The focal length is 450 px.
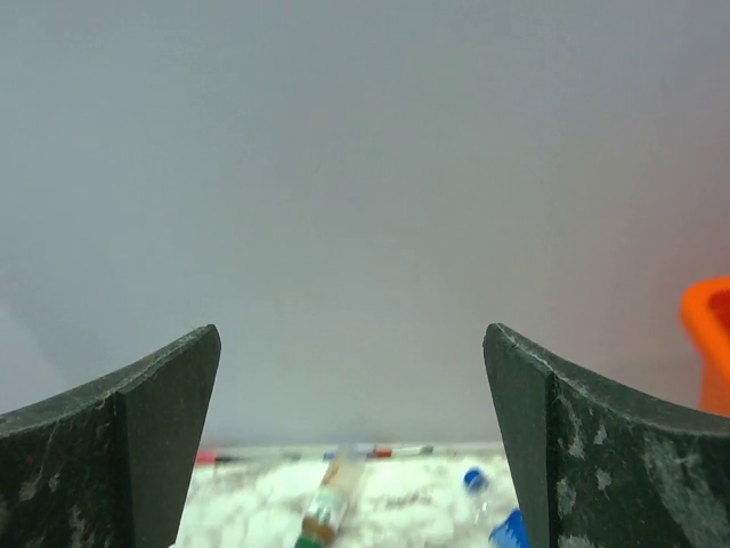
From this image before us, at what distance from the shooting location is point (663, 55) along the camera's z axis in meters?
0.427

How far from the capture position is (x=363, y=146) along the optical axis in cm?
51.5

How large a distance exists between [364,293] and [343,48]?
12.10 inches

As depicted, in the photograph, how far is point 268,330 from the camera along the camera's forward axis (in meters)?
0.681

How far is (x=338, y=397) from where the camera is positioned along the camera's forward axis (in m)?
0.738

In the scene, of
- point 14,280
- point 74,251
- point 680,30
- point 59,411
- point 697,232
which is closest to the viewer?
point 59,411

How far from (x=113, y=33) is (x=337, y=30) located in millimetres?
248

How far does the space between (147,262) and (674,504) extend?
2.258ft

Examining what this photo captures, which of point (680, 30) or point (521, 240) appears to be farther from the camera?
point (521, 240)

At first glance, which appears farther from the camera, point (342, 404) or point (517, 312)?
point (342, 404)

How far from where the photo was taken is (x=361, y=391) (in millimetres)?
723

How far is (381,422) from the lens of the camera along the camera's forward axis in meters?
0.756

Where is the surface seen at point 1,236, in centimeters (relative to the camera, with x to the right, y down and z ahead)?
(-54.0, -5.9, 65.0)

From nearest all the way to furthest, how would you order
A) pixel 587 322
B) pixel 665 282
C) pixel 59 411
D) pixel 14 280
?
1. pixel 59 411
2. pixel 665 282
3. pixel 587 322
4. pixel 14 280

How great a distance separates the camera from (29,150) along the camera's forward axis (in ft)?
1.867

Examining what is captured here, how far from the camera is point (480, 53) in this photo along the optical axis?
44.7 centimetres

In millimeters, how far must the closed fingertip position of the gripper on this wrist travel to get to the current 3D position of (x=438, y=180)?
407

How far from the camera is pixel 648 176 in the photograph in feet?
1.602

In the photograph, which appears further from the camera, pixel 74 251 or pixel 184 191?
pixel 74 251

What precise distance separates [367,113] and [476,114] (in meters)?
0.118

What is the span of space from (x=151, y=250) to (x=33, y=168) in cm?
17.7

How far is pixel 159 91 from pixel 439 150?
329 mm

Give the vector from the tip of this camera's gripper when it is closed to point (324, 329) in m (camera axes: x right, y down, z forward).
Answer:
(-0.060, 0.058, 0.516)

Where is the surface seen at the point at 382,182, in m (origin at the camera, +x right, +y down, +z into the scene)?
(0.017, -0.113, 0.534)

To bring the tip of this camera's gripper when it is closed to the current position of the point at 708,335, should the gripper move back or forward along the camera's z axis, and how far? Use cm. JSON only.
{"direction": "forward", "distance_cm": 18.2}

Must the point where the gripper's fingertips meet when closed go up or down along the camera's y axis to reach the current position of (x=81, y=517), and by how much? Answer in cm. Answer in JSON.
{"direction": "down", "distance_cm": 2.3}

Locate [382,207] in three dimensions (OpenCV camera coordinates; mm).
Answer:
(17, -86, 551)
